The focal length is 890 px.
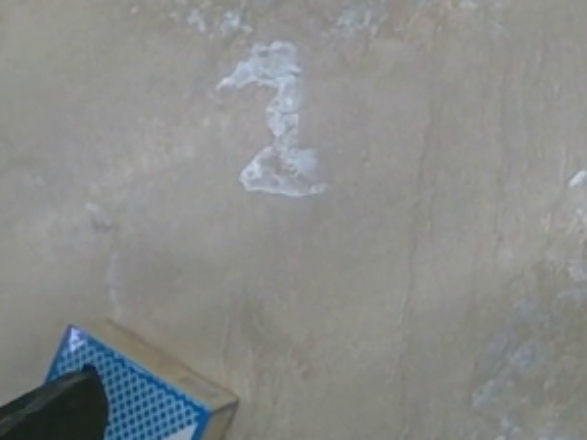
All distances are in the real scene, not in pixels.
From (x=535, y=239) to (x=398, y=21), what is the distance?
0.295 ft

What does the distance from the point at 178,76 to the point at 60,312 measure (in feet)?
0.341

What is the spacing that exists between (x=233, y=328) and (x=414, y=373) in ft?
0.228

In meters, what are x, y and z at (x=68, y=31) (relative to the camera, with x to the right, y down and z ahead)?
(-0.090, -0.076, 0.361)

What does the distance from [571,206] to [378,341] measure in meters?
0.081

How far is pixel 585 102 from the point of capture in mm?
283

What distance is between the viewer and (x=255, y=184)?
32.8 cm

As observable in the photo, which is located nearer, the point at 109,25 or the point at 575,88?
the point at 575,88

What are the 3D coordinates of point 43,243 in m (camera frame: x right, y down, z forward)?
(-0.098, 0.009, 0.362)

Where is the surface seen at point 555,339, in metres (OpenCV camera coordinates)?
(0.086, 0.039, 0.286)

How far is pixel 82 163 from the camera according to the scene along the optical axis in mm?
357

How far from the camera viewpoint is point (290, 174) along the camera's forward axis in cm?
32.2

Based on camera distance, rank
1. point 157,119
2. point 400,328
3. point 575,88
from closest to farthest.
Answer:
point 575,88 < point 400,328 < point 157,119

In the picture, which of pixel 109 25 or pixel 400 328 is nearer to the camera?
pixel 400 328

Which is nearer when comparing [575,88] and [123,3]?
[575,88]

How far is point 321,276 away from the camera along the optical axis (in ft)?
1.041

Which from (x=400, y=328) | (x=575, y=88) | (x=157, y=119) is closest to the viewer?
(x=575, y=88)

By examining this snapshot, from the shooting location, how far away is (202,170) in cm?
33.6

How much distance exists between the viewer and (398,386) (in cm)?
30.6

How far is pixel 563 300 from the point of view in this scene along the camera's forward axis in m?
0.285

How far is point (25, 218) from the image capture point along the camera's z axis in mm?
366

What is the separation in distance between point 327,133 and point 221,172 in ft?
0.144

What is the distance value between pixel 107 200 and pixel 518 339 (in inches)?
6.52
